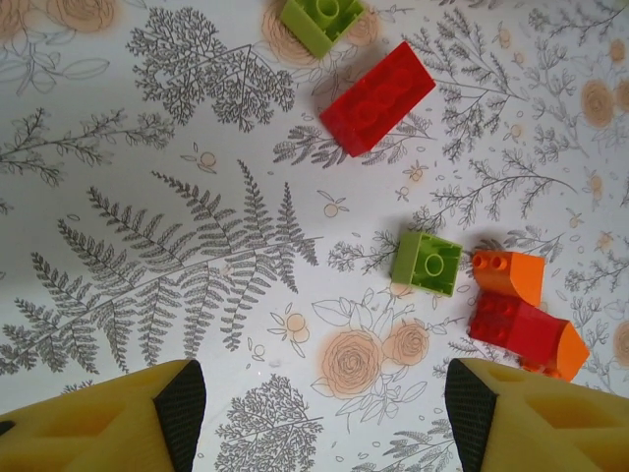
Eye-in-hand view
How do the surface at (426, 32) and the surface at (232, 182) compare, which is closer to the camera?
The surface at (232, 182).
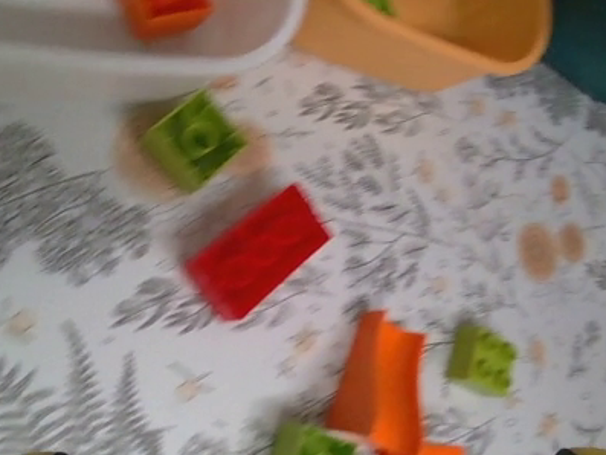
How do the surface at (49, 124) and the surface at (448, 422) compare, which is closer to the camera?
The surface at (49, 124).
